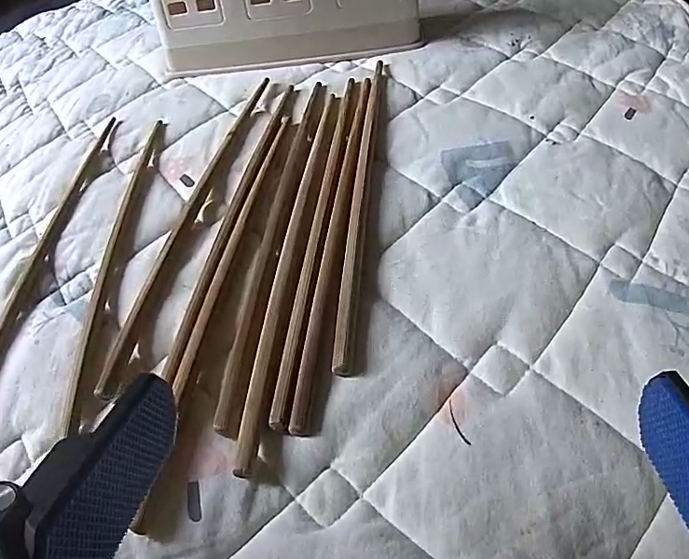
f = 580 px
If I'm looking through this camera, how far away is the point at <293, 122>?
323 millimetres
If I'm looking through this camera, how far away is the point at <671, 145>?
269 millimetres
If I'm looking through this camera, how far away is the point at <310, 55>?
375 millimetres
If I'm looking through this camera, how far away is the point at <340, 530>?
167 millimetres
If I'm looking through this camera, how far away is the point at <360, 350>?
212 millimetres
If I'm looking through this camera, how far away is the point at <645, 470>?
162 millimetres
